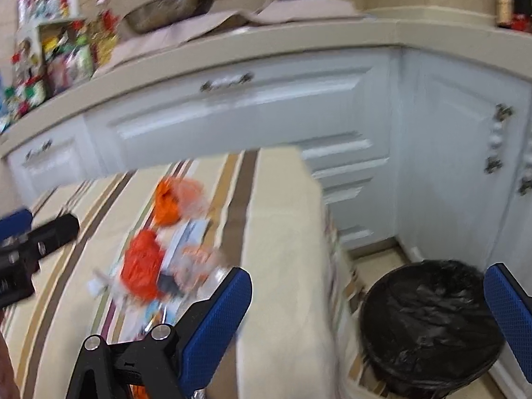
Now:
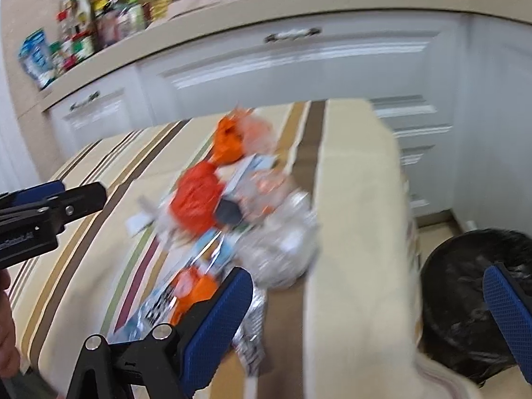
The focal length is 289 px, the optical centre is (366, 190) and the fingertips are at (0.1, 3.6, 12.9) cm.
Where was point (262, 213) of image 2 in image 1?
[195, 283]
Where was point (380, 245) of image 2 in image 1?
[297, 307]
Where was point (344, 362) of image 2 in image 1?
out of view
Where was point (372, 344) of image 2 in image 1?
[292, 395]
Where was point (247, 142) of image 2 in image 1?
[182, 207]
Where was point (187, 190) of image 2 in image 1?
[133, 262]
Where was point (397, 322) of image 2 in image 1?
[312, 377]
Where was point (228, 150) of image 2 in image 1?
[166, 214]
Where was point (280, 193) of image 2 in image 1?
[211, 262]
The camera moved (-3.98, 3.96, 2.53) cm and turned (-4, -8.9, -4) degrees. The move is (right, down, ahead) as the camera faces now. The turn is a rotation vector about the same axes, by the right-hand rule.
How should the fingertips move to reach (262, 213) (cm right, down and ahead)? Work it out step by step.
Same point in image 1: (195, 283)
Lens distortion: too large to triangulate
Estimated depth ~ 20.8 cm
Right of the camera ~ -7.9 cm
Down from the camera ~ 1.7 cm
Offset = (right, down, depth) - fingertips = (-7.9, 1.7, 20.8) - (0.1, 3.6, 12.9) = (-8.0, -1.9, 7.9) cm
Would closing now pinch that exact spot? no
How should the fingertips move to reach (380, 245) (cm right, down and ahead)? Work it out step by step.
Same point in image 1: (297, 307)
Lens distortion: too large to triangulate
Estimated depth ~ 22.2 cm
Right of the camera = (x - centre x) * depth / focal length = (380 - 366) * 22.2 / 289 = 1.1 cm
Down from the camera = (y - centre y) * depth / focal length = (245 - 190) * 22.2 / 289 = 4.2 cm
Offset = (right, down, depth) - fingertips = (1.1, 4.2, 22.2) - (0.1, 3.6, 12.9) = (1.0, 0.6, 9.3) cm
Would closing now pinch that exact spot? no
